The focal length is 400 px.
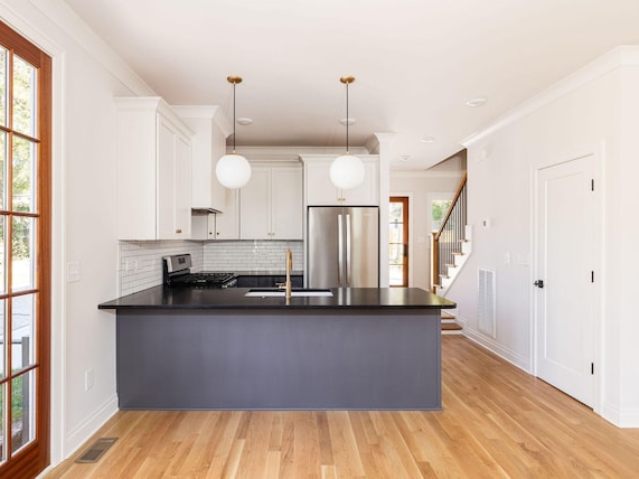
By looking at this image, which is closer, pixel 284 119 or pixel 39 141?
pixel 39 141

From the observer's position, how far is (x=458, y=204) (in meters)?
6.36

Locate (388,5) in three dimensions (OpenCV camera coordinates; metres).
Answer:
(0.39, -1.34, 2.31)

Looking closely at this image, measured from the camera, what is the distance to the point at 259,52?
2.87 metres

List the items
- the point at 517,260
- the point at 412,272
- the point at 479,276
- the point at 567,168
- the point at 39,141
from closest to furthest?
the point at 39,141
the point at 567,168
the point at 517,260
the point at 479,276
the point at 412,272

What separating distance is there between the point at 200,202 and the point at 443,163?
208 inches

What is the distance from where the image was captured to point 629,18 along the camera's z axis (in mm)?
2520

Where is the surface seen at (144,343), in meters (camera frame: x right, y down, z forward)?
(-1.33, 0.79, 3.05)

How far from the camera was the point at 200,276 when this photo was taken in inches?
179

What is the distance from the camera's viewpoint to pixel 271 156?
5.69m

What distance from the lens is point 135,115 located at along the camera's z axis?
2982 millimetres

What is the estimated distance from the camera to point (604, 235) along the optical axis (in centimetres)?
311

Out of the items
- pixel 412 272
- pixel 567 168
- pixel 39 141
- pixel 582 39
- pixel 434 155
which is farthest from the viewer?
pixel 412 272

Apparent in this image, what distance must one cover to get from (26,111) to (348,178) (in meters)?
2.15

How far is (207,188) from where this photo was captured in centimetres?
409

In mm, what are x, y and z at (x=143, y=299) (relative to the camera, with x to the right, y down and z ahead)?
(-1318, 449, 2990)

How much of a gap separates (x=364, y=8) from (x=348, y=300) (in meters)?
1.90

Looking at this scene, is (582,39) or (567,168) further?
(567,168)

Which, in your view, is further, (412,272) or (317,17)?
(412,272)

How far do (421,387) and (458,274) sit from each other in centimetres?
302

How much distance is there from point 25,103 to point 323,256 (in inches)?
131

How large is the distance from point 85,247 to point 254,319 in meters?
1.27

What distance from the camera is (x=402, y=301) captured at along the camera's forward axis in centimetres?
295
